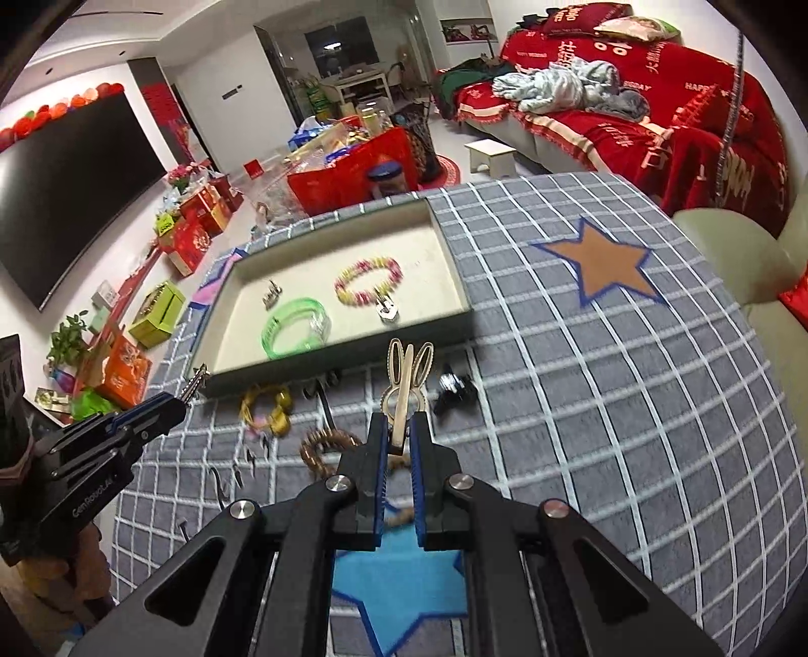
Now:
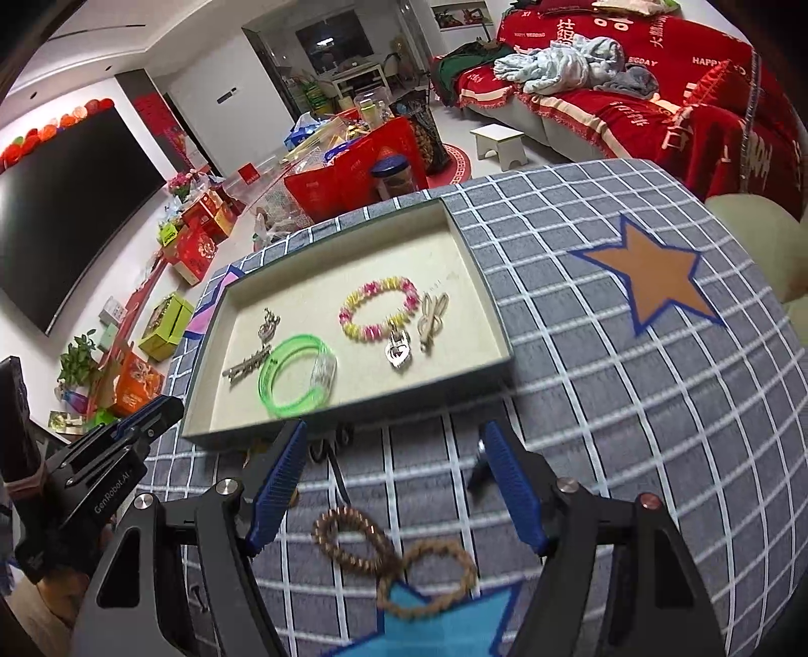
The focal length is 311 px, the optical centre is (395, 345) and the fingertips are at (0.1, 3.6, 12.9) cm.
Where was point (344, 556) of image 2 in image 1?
[327, 472]
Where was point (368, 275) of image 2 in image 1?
[360, 256]
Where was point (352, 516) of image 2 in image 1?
[337, 436]
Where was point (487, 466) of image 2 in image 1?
[450, 394]
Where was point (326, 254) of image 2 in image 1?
[325, 239]
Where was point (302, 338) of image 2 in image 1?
[302, 301]
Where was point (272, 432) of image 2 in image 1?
[269, 375]
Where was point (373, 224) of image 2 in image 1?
[368, 216]
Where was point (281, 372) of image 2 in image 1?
[281, 328]
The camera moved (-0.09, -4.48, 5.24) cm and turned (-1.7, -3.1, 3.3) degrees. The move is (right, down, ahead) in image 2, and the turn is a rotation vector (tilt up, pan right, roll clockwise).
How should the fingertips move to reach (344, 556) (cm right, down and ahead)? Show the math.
In image 1: (327, 472)
Lens distortion: too large to triangulate
Estimated depth ≈ 15.6 cm
Right of the camera ≈ -3.1 cm
Down from the camera ≈ 12.8 cm
From the fingertips = (right, down, depth) - fingertips = (-3.1, 12.8, 15.6) - (0.1, 3.6, 12.9) = (-3.2, 9.2, 2.7) cm
Between the fingers? no
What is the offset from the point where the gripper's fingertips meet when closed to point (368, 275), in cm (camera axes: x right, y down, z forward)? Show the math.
In image 1: (360, 256)
Lens distortion: too large to triangulate
Estimated depth ≈ 31.0 cm
Right of the camera ≈ -2.8 cm
Down from the camera ≈ -7.1 cm
From the fingertips = (right, down, depth) - fingertips = (-2.8, -7.1, 31.0) - (0.1, 3.6, 12.9) = (-2.9, -10.7, 18.1) cm
Between the fingers? no
